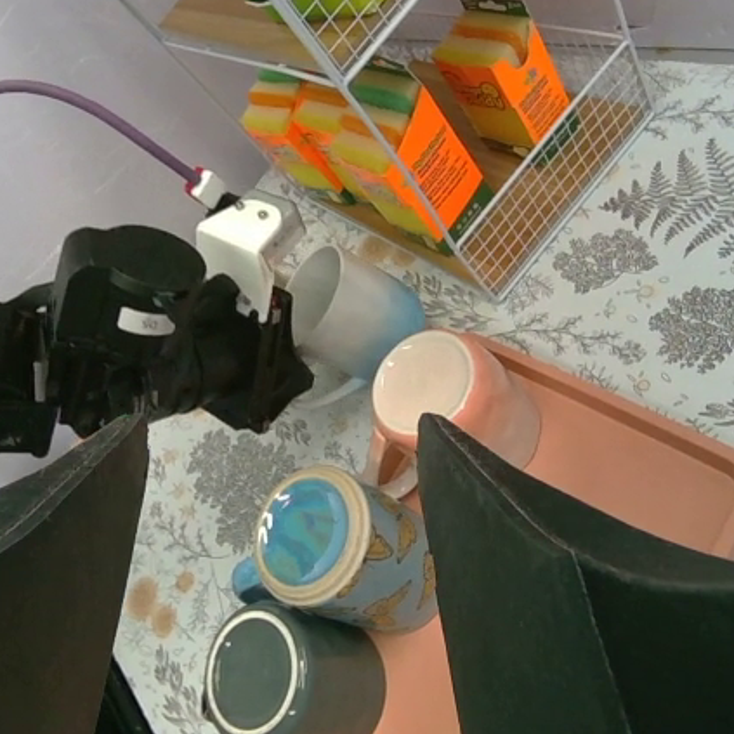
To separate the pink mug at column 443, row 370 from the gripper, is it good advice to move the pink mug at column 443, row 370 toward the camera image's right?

yes

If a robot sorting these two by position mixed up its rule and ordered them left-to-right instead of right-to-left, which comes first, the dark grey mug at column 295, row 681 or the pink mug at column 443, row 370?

the dark grey mug

